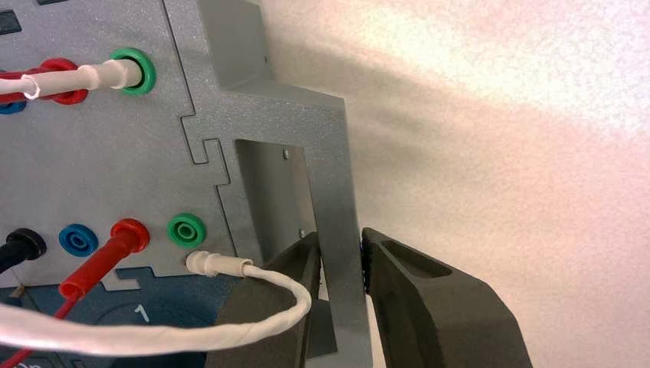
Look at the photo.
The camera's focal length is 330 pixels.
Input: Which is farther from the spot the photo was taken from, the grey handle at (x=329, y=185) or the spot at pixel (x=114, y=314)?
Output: the spot at pixel (x=114, y=314)
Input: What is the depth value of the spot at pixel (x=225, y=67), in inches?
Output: 4.3 in
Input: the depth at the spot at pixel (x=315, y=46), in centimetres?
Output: 16.2 cm
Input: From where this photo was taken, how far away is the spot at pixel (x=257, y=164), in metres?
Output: 0.126 m
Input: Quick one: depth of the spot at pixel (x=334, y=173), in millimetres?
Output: 113 mm
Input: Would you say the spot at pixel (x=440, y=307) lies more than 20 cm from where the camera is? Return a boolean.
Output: false
